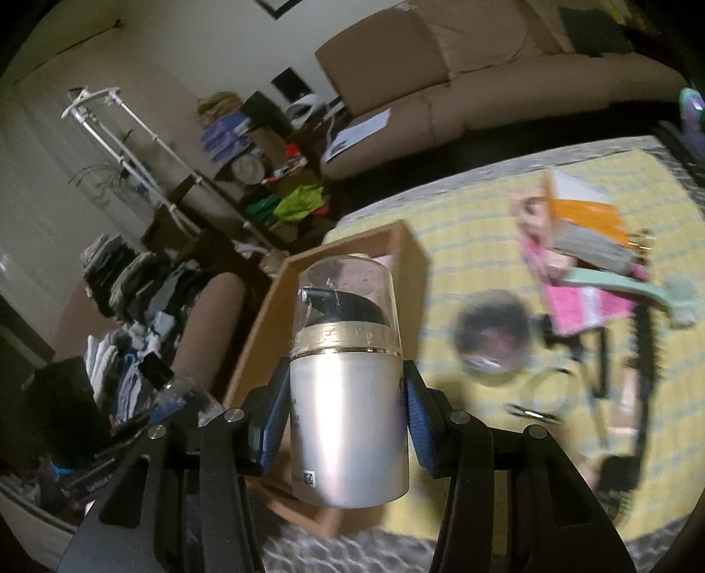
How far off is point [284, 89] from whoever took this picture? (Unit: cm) 132.5 cm, roughly.
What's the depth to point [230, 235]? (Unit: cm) The camera is 151.0 cm from point [230, 235].
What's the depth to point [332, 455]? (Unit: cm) That's 7.9 cm.
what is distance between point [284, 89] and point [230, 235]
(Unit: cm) About 99.8 cm apart.
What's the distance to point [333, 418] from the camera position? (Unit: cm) Somewhere near 8.6 cm.
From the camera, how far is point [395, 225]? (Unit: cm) Around 34.3 cm.
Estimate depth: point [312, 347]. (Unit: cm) 9.9 cm, roughly.
